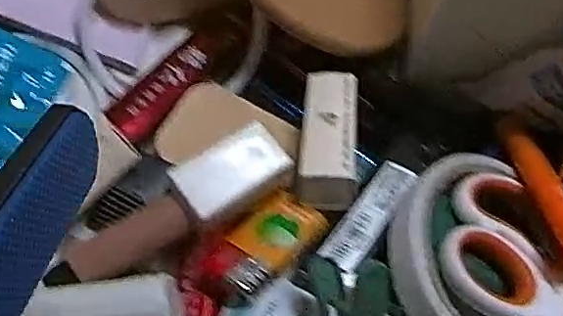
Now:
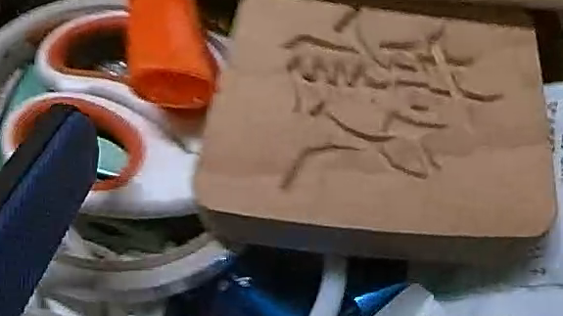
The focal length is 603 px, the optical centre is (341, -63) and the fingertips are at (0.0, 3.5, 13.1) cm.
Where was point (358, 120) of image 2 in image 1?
out of view
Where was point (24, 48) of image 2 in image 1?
[446, 180]
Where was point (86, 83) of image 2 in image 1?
[496, 225]
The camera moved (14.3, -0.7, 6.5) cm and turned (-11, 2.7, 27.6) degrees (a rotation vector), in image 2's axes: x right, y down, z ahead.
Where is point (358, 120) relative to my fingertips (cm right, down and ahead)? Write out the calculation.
Same point in image 1: out of view, so can't triangulate
Estimated depth ≈ 12.3 cm
Right of the camera ≈ 0.4 cm
Down from the camera ≈ 3.9 cm
Offset = (right, down, depth) - fingertips = (0.4, 3.9, 12.3) - (0.0, 3.5, 13.1) = (0.4, 0.4, -0.8) cm
Would closing now pinch that exact spot? yes
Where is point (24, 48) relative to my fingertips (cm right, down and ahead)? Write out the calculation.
Same point in image 1: (446, 180)
Lens distortion: too large to triangulate
Estimated depth ≈ 14.9 cm
Right of the camera ≈ -8.8 cm
Down from the camera ≈ 3.1 cm
Offset = (right, down, depth) - fingertips = (-8.8, 3.1, 14.9) - (0.0, 3.5, 13.1) = (-8.8, -0.4, 1.8) cm
Would closing now pinch that exact spot? no
